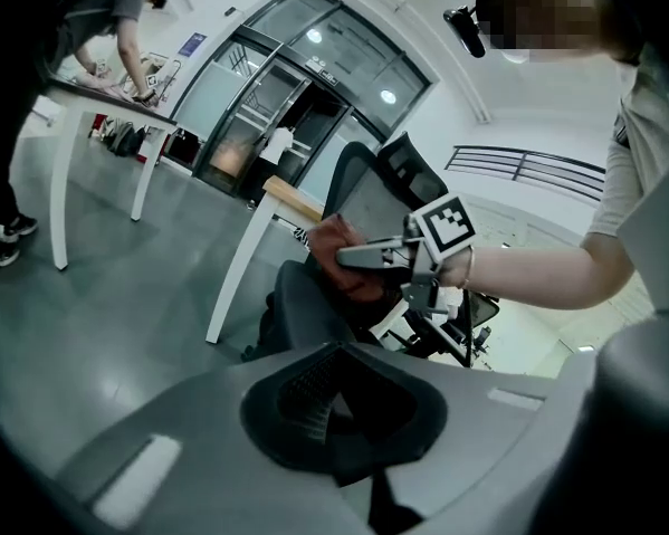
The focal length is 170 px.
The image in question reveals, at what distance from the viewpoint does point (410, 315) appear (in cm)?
131.4

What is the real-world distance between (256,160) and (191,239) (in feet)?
6.311

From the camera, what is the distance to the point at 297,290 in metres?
0.201

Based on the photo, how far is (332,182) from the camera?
16.41 inches

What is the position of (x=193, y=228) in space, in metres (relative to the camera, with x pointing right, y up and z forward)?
(-1.222, 0.331, 1.212)

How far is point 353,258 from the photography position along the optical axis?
0.239 m

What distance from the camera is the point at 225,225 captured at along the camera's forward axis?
5.278 ft

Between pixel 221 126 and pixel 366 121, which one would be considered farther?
pixel 366 121

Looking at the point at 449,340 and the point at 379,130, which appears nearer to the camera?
the point at 449,340

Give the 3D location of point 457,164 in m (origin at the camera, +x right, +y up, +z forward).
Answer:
(2.495, 2.084, 2.654)

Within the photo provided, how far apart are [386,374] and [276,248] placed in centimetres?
205.0

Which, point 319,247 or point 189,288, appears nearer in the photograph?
point 319,247

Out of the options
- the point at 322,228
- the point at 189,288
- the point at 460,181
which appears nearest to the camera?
the point at 322,228

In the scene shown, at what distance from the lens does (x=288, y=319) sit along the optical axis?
15.4 cm

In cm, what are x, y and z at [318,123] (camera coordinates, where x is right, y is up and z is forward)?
(-26.9, 237.1, 227.2)

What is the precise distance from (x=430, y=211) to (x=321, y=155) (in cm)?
302.7

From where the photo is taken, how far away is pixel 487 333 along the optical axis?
4.323 metres

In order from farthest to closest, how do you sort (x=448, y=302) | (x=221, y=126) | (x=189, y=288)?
(x=221, y=126) → (x=448, y=302) → (x=189, y=288)

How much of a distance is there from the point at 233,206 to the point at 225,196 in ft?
1.228

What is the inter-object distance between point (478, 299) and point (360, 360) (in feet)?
6.158

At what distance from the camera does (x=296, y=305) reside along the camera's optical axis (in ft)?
0.583

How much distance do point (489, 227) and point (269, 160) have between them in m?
4.500

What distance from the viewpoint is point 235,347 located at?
710mm
